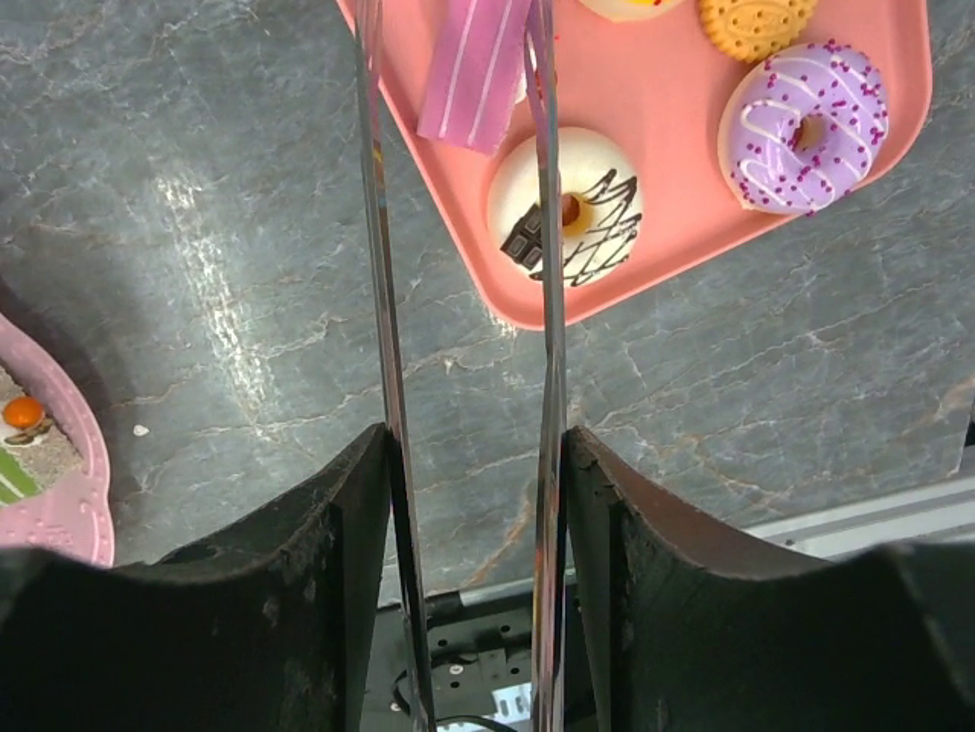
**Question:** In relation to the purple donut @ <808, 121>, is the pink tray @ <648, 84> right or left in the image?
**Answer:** left

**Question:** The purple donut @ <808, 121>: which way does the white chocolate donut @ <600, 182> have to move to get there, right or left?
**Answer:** right

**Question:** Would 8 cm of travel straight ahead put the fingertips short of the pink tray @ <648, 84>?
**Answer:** yep

